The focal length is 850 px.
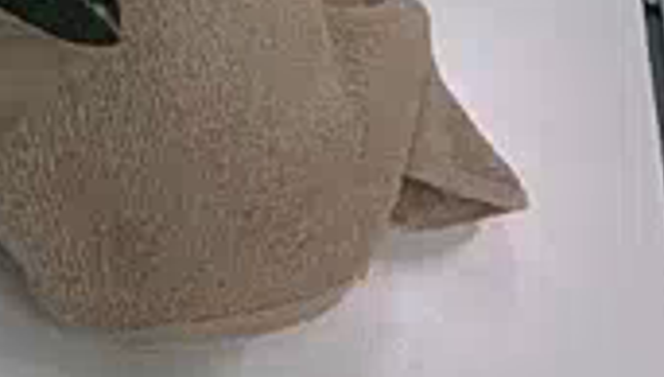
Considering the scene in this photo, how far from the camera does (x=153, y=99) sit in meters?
0.25

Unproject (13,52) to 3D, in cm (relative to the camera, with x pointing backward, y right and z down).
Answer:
(-26.3, -9.0, -3.9)

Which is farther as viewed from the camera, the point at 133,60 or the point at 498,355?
the point at 498,355

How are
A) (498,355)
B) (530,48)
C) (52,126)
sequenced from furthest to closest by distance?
(530,48) > (498,355) > (52,126)

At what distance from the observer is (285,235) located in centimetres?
27.2

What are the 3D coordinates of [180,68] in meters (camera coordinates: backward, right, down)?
(-0.255, -0.042, -0.034)

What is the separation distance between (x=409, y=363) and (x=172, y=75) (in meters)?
0.16

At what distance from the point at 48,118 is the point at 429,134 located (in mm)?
148

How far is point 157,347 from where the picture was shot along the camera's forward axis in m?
0.30

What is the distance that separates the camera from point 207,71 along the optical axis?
258mm

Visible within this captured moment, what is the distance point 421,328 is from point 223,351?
93mm

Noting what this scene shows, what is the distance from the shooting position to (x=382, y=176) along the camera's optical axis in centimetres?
29.9

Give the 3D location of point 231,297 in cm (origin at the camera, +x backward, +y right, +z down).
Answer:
(-26.8, -3.0, 3.4)

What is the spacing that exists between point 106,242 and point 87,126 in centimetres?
3.4

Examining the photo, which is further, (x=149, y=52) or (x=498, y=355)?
(x=498, y=355)

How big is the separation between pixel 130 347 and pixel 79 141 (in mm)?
76

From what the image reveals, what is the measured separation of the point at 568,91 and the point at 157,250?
0.31m

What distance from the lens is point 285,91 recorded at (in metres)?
0.27

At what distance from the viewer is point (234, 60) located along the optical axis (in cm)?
26.3

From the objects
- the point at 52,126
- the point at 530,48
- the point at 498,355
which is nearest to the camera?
the point at 52,126

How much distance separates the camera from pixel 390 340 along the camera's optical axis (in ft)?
1.15

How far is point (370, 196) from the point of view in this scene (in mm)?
293
